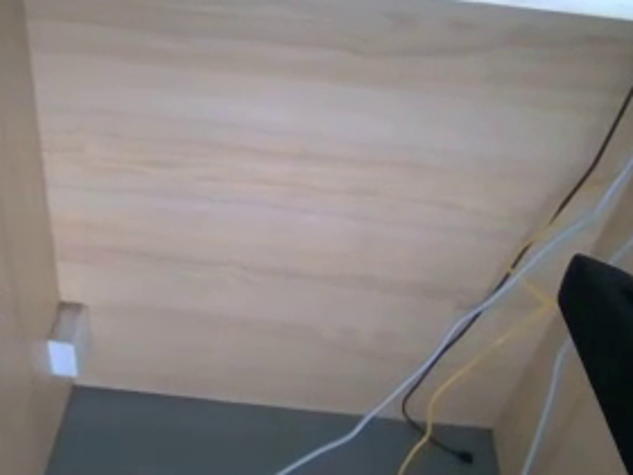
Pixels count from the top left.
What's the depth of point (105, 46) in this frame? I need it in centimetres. 90.3 centimetres
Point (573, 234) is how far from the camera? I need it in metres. 1.095 metres
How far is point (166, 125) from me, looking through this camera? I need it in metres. 0.976 metres
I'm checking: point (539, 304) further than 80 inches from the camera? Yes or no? no
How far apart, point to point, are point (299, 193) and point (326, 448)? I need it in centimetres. 49.4 centimetres
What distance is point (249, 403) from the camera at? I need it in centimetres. 134.6 centimetres
